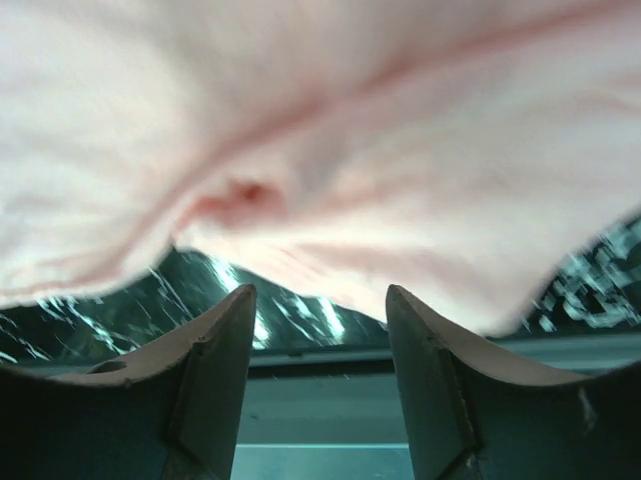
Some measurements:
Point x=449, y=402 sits 78 millimeters from the camera.
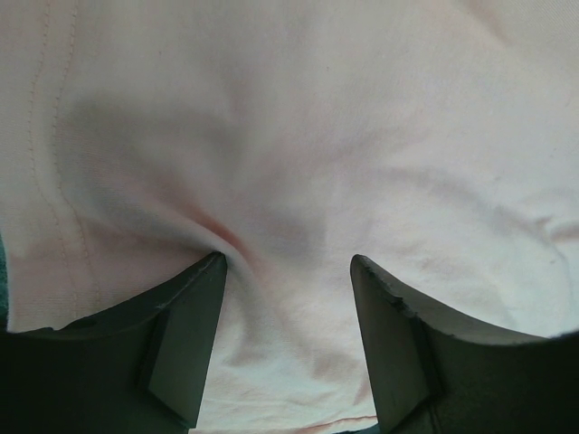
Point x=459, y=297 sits 226 millimeters from the camera.
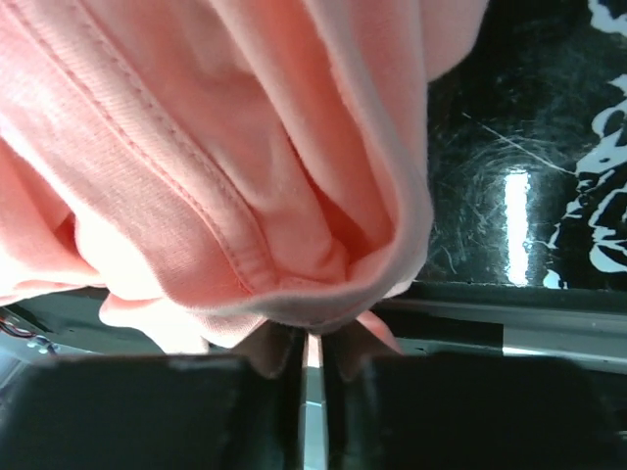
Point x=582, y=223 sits 104 millimeters from the camera.
